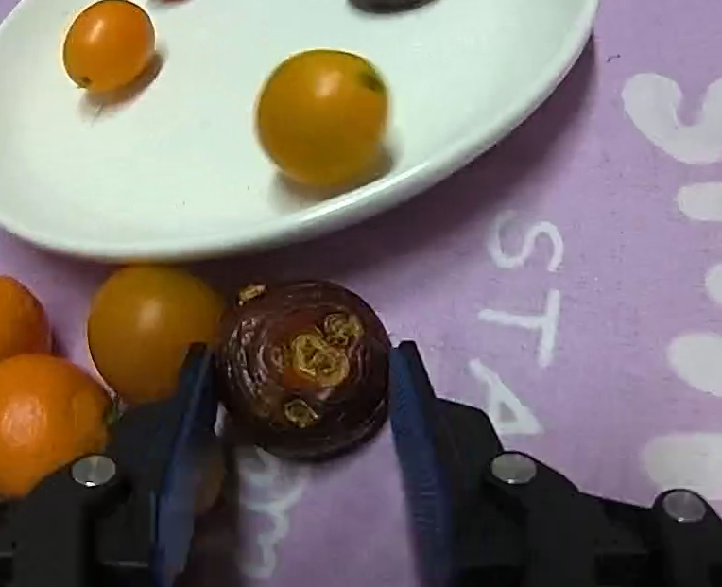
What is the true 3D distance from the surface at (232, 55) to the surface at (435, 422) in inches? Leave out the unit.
6.6
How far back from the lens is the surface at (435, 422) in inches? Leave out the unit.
3.8
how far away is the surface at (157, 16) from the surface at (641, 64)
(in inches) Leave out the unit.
8.2
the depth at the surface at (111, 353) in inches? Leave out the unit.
4.9
